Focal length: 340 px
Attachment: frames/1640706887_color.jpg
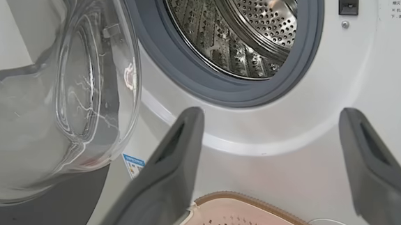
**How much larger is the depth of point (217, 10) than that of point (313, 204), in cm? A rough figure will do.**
25 cm

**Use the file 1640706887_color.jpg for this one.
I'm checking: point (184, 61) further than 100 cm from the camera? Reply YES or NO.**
NO

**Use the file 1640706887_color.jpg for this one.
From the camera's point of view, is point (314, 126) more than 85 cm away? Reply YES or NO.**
NO

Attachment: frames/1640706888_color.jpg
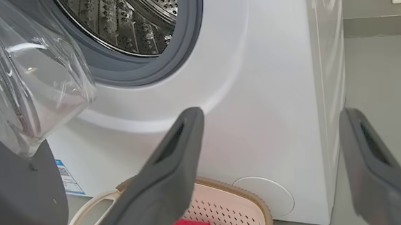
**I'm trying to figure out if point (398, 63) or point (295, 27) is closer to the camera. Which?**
point (295, 27)

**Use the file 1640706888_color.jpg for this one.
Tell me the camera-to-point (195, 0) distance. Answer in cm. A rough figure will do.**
41 cm

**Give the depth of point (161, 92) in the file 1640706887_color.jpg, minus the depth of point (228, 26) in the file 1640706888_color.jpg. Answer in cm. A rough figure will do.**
21 cm

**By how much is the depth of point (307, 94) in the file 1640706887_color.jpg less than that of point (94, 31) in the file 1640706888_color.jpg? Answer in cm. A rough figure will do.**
19 cm

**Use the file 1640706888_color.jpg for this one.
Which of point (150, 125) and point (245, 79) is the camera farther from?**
point (150, 125)

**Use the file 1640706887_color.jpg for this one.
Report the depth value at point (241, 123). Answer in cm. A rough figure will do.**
55 cm

